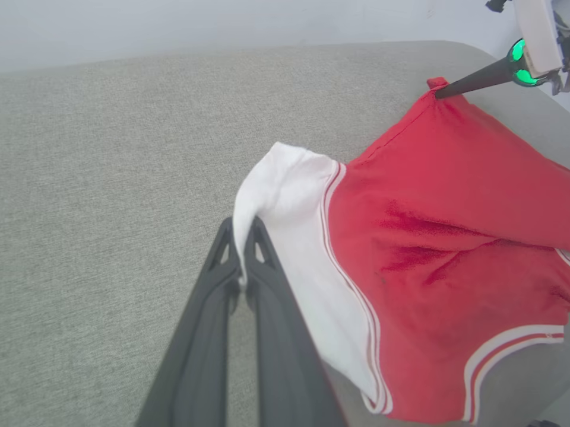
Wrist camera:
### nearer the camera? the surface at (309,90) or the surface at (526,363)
The surface at (526,363) is closer to the camera.

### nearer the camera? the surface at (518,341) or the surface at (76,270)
The surface at (76,270) is closer to the camera.

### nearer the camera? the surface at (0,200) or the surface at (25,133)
The surface at (0,200) is closer to the camera.

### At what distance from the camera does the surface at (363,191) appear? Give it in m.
Around 0.275 m.

